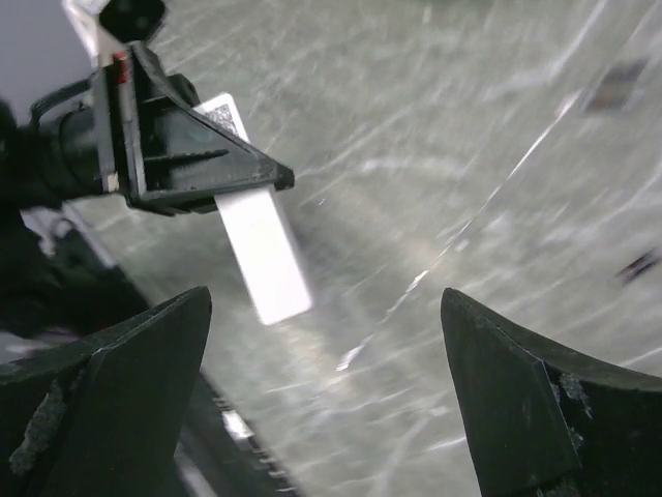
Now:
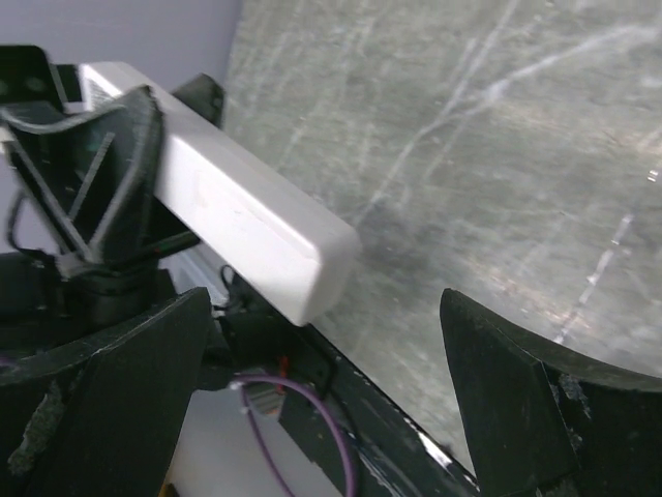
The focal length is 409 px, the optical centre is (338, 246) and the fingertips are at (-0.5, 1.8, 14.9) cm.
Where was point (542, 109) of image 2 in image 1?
[391, 193]
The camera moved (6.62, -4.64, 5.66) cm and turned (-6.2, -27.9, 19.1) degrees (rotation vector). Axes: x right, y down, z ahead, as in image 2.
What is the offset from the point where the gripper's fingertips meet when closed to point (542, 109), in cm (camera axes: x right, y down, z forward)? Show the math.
Same point in image 1: (391, 193)
Lens distortion: small
With the camera's turn undone = (391, 193) rotated by (6.2, 27.9, -19.1) degrees = (591, 75)
Disparity in x = 591 - 542 = 49 px
Pixels from centre = 591 - 338 = 253 px
Depth = (focal length * move right - pixels from centre * move ahead) / disparity = (409 * 6.62 - 253 * 5.66) / 49 = (2707.58 - 1431.98) / 49 = 1275.6 / 49 = 26.0 cm
Right of the camera ~ 13.1 cm
Down from the camera ~ -8.8 cm
From the fingertips = (right, down, depth) - fingertips = (13.1, -8.8, 26.0) - (-0.5, 1.8, 14.9) = (13.6, -10.6, 11.1) cm
Between the fingers? no
